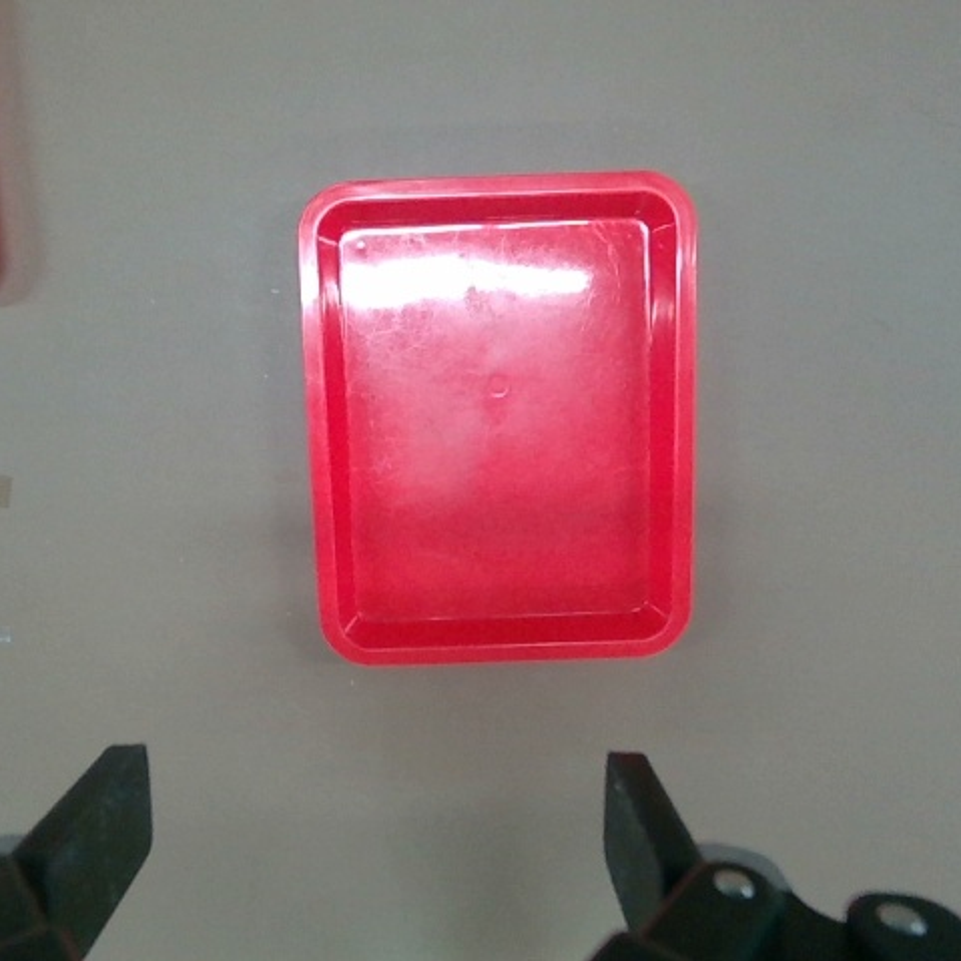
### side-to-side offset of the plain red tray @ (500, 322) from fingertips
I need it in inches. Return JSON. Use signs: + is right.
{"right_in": 2.4}

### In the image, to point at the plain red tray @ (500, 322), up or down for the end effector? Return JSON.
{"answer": "up"}

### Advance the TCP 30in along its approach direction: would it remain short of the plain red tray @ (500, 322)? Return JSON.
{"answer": false}

